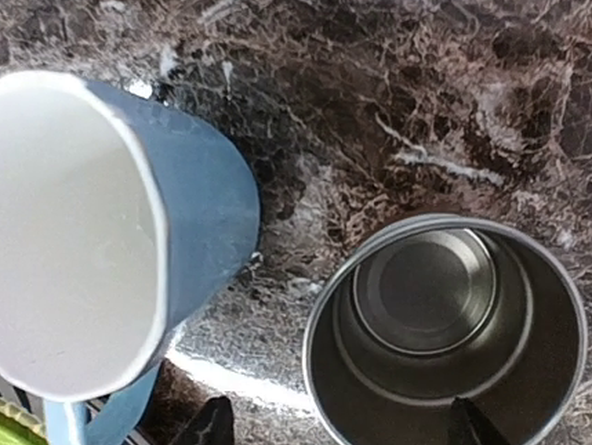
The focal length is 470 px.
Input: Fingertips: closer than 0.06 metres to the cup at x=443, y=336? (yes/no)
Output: No
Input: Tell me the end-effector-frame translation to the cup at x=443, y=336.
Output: Right 0.045 metres, down 0.059 metres, forward 0.087 metres
